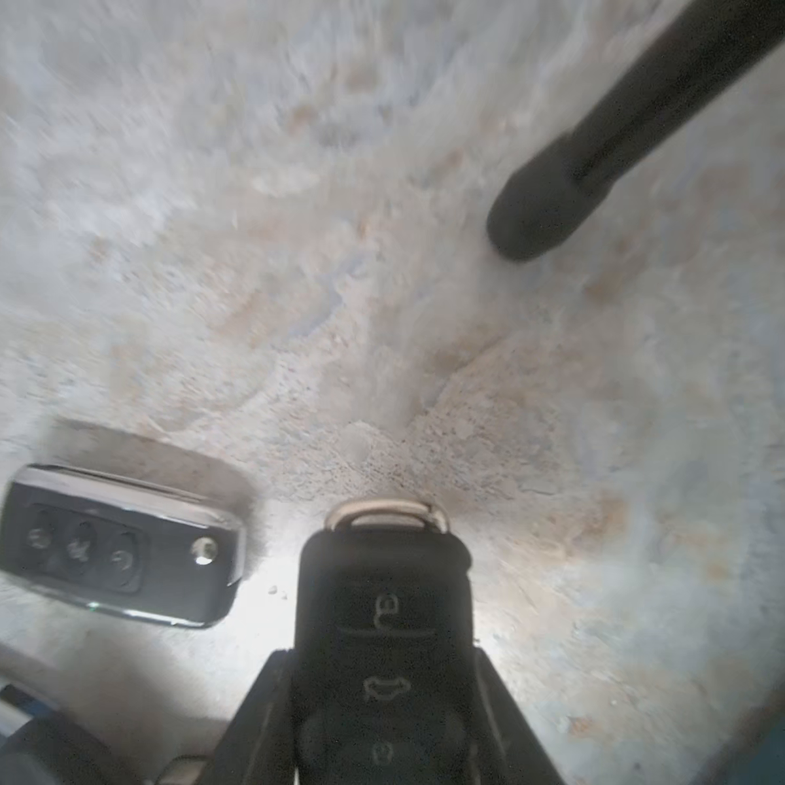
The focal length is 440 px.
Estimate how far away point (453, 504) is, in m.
0.133
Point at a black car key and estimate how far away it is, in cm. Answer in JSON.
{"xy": [125, 546], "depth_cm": 12.4}
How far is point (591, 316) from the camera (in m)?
0.121
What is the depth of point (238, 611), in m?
0.144
